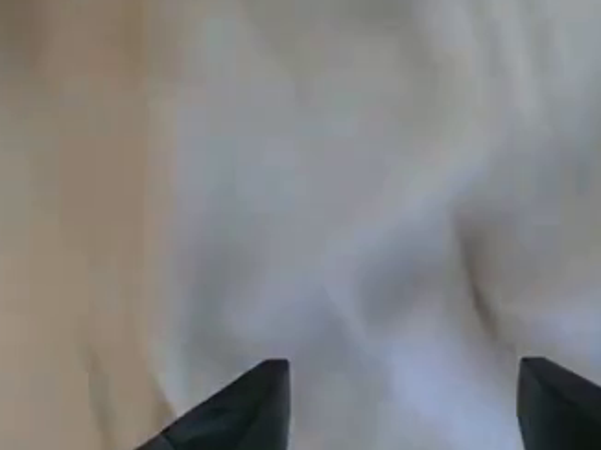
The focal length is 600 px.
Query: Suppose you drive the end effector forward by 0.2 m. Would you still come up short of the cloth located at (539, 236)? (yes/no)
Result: no
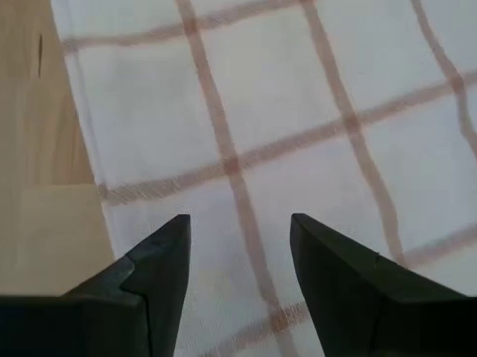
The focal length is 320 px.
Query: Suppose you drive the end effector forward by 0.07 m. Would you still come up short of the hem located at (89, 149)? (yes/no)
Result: no
